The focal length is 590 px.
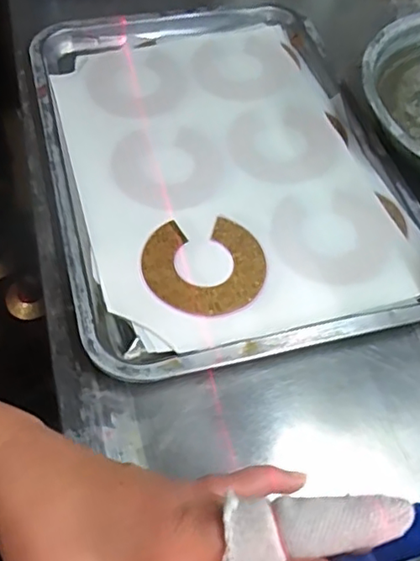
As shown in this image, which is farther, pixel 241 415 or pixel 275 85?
pixel 275 85

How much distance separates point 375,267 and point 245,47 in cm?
25.5

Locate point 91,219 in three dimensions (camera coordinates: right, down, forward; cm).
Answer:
(-8.6, -4.4, 42.1)

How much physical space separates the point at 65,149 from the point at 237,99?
15.6 centimetres

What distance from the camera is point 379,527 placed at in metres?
0.22

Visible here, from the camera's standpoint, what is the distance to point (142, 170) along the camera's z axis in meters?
0.45

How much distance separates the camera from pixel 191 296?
0.39m

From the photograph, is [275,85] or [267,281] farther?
[275,85]

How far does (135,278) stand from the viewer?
395 mm

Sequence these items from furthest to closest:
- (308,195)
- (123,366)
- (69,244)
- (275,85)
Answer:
(275,85)
(308,195)
(69,244)
(123,366)

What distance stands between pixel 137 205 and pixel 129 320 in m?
0.10

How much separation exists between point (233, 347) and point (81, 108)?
247 mm

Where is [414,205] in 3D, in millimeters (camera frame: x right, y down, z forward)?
(150, -55, 437)

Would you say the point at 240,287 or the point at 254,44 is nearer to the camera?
the point at 240,287

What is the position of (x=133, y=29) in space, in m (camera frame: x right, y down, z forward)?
(-0.069, -0.227, 0.523)

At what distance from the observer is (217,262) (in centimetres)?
41.2

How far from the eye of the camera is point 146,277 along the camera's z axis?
398 mm

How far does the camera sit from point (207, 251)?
41.7 cm

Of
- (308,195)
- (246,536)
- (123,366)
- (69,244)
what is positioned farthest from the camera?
(308,195)

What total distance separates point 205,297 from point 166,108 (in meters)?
0.18

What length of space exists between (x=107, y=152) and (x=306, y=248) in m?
0.17

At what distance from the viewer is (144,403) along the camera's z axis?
1.170 ft

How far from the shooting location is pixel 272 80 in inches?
20.24
